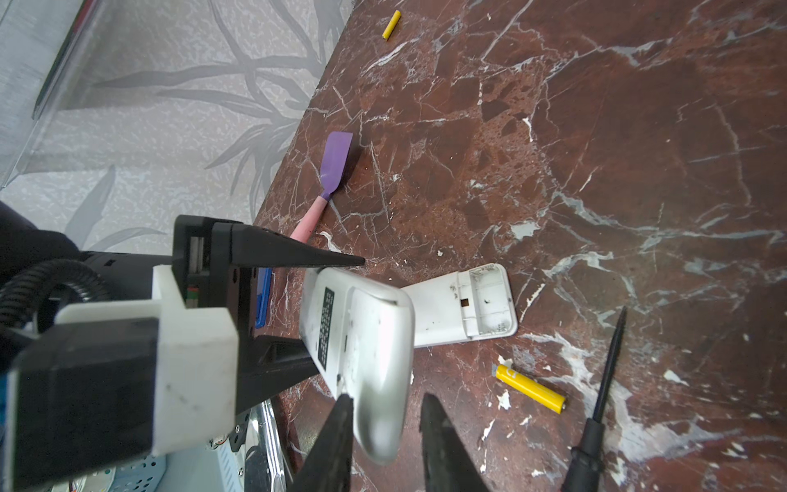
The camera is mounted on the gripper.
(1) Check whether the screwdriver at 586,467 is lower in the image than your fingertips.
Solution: yes
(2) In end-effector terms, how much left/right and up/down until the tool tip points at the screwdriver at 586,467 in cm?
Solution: right by 11.6 cm and down by 8.5 cm
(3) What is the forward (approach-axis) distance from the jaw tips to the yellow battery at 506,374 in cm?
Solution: 7.6 cm
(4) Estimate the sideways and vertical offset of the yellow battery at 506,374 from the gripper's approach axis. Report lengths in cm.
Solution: right by 9.0 cm and down by 7.7 cm
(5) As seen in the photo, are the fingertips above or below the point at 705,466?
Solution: above
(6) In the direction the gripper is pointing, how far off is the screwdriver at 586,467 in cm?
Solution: 2.4 cm
